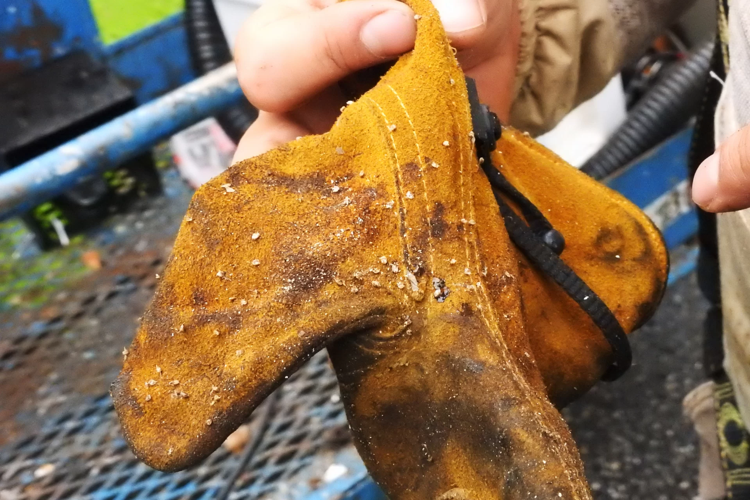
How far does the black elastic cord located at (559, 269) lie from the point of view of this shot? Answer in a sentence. The black elastic cord located at (559, 269) sits about 25.7 centimeters away.
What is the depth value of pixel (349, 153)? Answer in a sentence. Pixel (349, 153) sits about 25.1 centimeters away.
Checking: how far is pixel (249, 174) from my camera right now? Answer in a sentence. It's roughly 24.7 centimeters from the lens.
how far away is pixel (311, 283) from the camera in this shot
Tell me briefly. Approximately 23.5 centimeters.
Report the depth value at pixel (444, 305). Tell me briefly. About 23.8 centimeters from the camera.
